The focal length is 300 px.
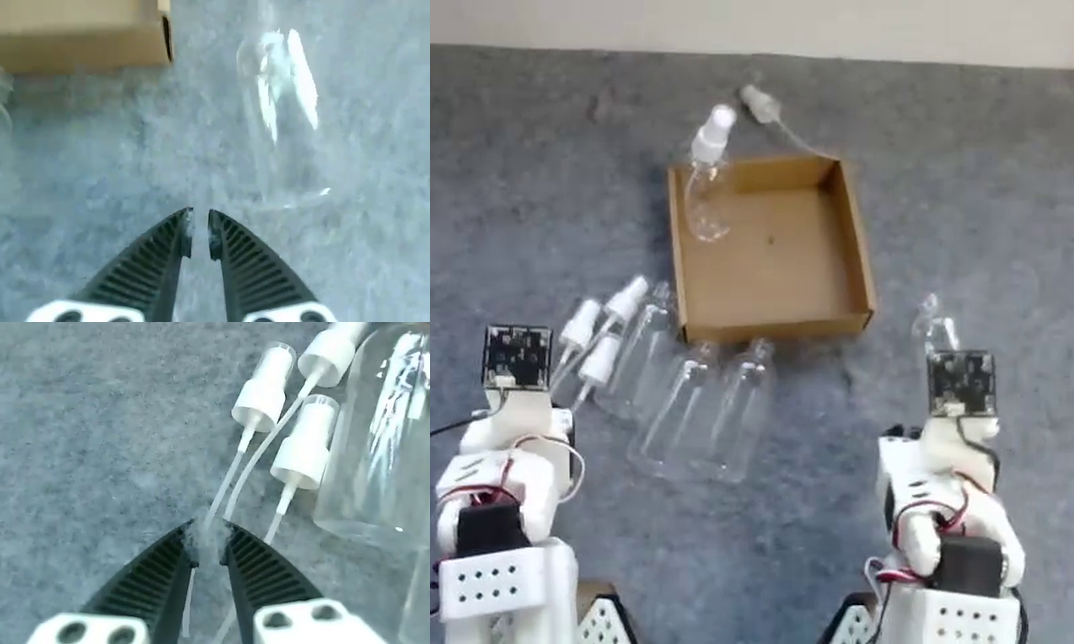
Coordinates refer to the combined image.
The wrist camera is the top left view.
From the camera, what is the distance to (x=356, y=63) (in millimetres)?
186

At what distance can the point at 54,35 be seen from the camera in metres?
0.142

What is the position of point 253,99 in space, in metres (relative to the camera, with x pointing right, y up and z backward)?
(0.018, 0.036, -0.176)

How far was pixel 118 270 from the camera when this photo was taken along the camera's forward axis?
3.53 inches

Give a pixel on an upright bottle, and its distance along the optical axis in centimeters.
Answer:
(281, 114), 17.4 centimeters

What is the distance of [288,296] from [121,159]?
0.373 ft

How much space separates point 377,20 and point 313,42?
4.8 cm

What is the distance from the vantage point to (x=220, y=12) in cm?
19.3

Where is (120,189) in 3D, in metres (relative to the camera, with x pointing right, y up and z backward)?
(-0.053, -0.015, -0.158)

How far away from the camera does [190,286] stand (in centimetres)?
14.7

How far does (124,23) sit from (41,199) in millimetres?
97

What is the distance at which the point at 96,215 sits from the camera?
0.503ft

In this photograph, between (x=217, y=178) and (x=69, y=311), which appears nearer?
(x=69, y=311)

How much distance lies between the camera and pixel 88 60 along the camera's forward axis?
0.538 ft

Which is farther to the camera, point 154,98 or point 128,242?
point 154,98

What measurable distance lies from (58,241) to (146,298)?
9.1 centimetres

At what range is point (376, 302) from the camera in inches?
5.86
